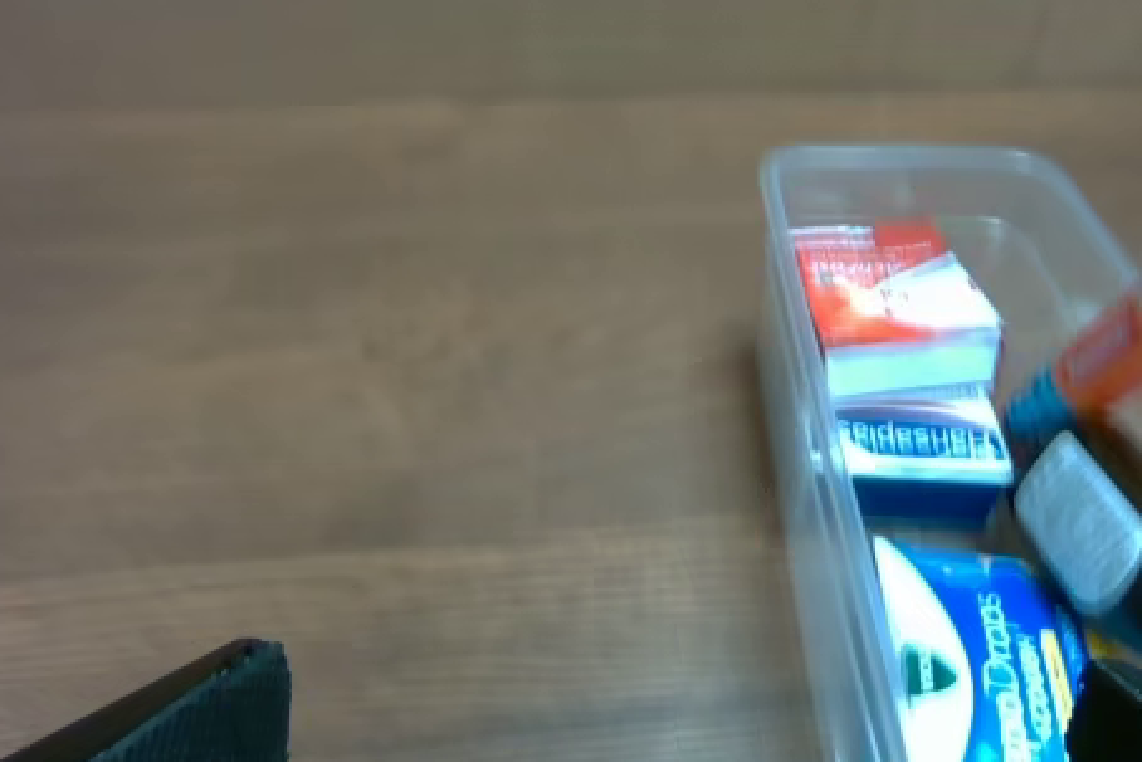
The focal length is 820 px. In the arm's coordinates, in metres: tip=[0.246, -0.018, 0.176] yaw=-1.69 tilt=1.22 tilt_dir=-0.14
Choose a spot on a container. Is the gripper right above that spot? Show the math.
Container: at (1040, 255)
Where the gripper would land: below the picture
Error right in the picture ≈ 0.165 m
Error up in the picture ≈ 0.249 m
Picture right, in the arm's axes = (cos(yaw), sin(yaw)) = (cos(-1.69), sin(-1.69)) = (-0.119, -0.993)
Picture up, in the arm's axes = (-sin(yaw), cos(yaw)) = (0.993, -0.119)
Move = error right × picture right + error up × picture up = 0.165 × (-0.119, -0.993) + 0.249 × (0.993, -0.119) = (0.228, -0.193) m
New position = tip + move = (0.246, -0.018) + (0.228, -0.193) = (0.474, -0.211) m
Length of the move = √(0.228² + (-0.193)²) = 0.299 m
Lined up (within 0.02 m)? 0.299 ≥ 0.02, so no
